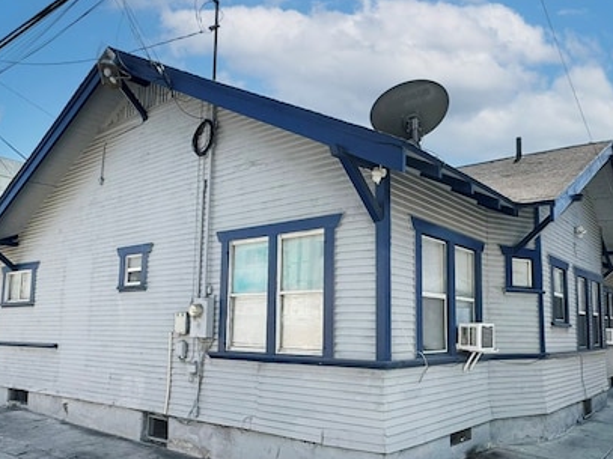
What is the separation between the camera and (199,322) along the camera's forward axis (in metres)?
7.41

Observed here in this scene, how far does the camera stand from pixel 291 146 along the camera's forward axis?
7.03 m

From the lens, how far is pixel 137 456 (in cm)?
740

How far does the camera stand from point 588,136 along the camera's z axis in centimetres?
1114

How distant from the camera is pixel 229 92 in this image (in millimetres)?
7059

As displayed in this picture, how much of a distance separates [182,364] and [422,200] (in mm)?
4240

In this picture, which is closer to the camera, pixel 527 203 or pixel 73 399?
pixel 527 203

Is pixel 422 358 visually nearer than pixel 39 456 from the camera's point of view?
Yes

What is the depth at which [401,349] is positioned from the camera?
19.2 feet

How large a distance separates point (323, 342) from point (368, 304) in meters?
0.77

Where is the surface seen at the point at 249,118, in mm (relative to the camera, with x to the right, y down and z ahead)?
(-784, -1551, 7473)

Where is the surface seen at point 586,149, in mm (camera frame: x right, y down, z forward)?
(5599, -1589, 10063)

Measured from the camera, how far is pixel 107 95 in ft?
31.6

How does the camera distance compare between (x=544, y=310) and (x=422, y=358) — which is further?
(x=544, y=310)

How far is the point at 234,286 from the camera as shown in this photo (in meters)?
7.38

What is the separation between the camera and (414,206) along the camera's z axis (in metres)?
6.54

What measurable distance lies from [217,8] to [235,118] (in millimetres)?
3839

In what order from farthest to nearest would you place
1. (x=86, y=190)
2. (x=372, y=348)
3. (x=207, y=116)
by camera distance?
(x=86, y=190)
(x=207, y=116)
(x=372, y=348)

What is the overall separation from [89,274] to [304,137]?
5.49 meters

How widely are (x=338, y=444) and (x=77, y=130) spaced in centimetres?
764

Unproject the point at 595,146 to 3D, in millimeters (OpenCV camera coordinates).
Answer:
(5770, -1647, 10039)

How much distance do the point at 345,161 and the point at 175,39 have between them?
4.66 m

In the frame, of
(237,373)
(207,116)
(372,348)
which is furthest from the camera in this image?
(207,116)
